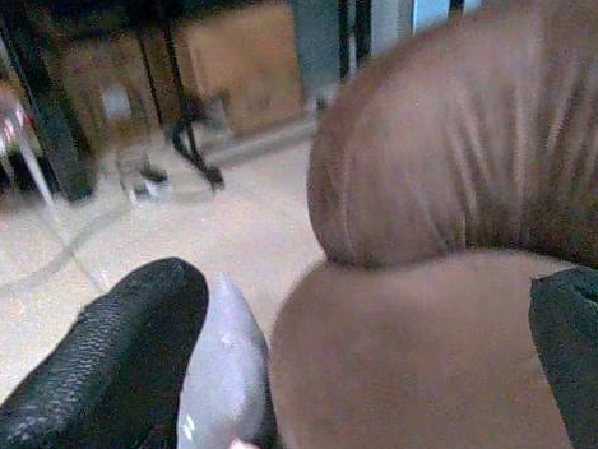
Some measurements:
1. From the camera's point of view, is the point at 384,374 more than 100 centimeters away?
Nope
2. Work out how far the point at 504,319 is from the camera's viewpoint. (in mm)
646 millimeters
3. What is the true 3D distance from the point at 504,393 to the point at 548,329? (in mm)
512 millimeters
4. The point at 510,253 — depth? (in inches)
30.8 inches
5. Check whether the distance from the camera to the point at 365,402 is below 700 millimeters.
Yep
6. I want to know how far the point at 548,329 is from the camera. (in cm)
9.5 centimeters
